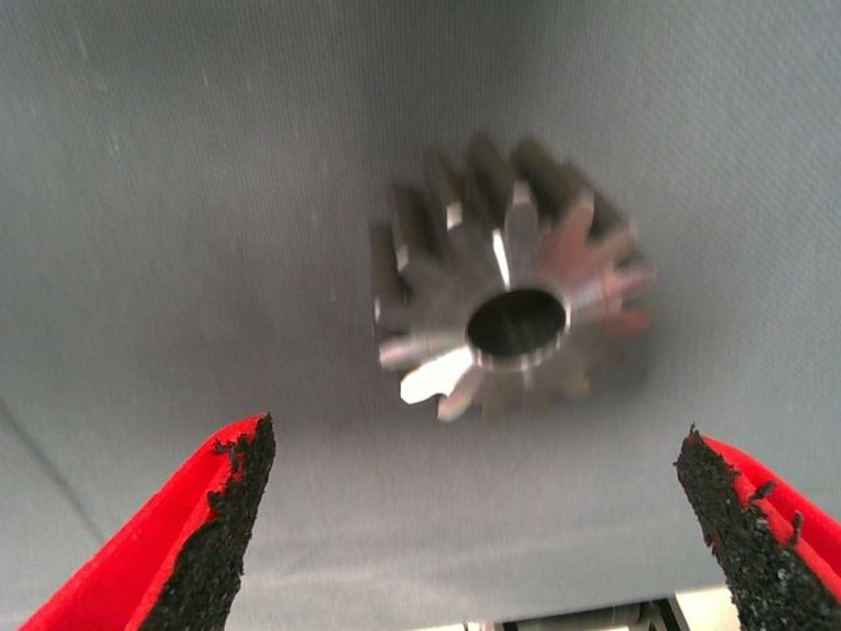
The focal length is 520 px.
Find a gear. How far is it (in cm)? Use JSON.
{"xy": [509, 270], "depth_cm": 7.0}
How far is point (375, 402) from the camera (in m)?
0.119
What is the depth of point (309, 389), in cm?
11.4
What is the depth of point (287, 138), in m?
0.081
